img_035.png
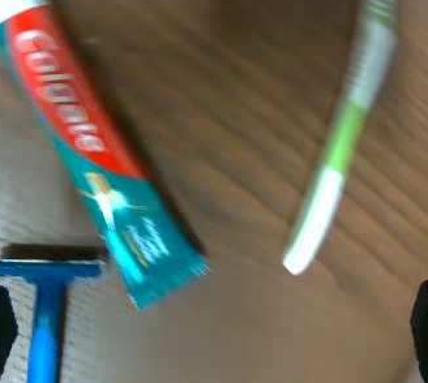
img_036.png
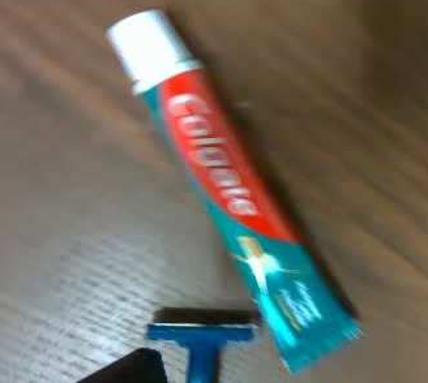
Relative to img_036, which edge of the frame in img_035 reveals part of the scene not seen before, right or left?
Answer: right
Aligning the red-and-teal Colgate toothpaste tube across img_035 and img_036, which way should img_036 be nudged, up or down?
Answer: up
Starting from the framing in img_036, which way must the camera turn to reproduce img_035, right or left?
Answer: right
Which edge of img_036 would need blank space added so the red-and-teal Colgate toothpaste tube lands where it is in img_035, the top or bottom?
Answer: bottom
